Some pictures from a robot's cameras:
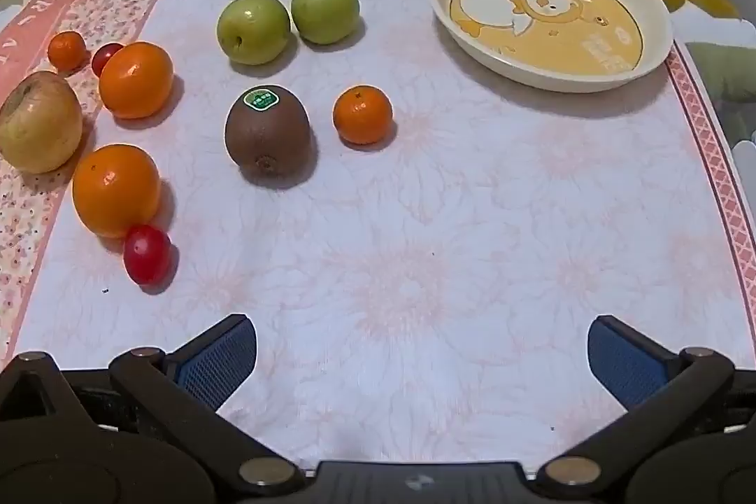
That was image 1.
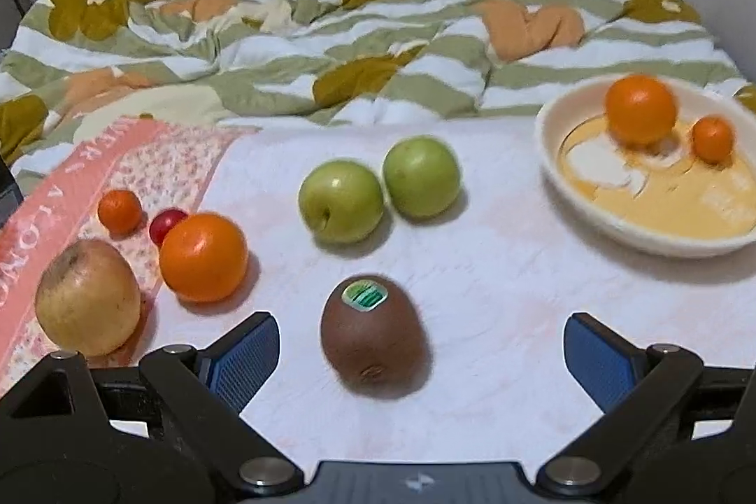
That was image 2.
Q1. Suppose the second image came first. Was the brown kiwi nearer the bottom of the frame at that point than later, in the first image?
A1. yes

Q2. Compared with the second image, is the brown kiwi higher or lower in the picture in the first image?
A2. higher

